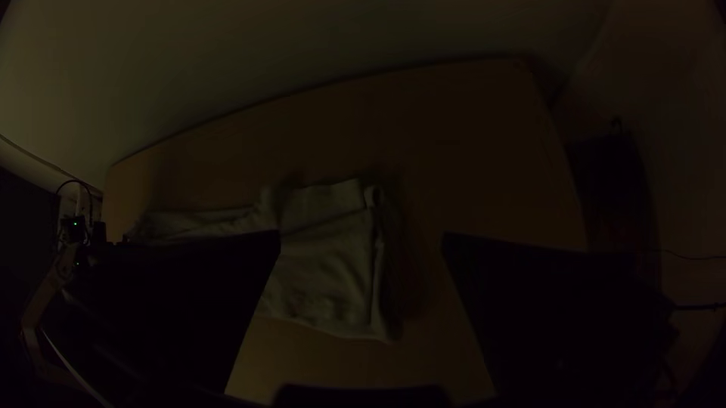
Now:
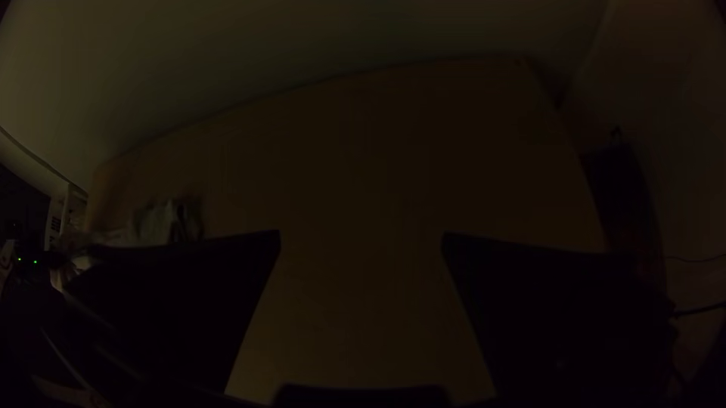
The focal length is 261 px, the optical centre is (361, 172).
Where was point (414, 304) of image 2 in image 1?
[415, 289]
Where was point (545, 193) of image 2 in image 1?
[535, 194]
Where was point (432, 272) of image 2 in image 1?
[431, 262]
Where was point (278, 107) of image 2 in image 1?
[288, 108]
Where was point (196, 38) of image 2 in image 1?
[204, 47]
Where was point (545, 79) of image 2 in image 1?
[545, 73]
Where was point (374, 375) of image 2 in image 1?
[381, 350]
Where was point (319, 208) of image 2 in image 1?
[331, 205]
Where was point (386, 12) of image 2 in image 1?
[390, 17]
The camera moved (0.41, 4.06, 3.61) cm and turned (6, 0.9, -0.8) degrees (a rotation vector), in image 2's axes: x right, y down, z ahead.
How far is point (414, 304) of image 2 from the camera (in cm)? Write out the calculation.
Match in image 1: (415, 289)
Lens distortion: too large to triangulate
Depth by eye ≈ 26.0 cm
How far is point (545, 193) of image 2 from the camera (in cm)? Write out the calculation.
Match in image 1: (535, 194)
Lens distortion: too large to triangulate
Depth by eye ≈ 27.9 cm
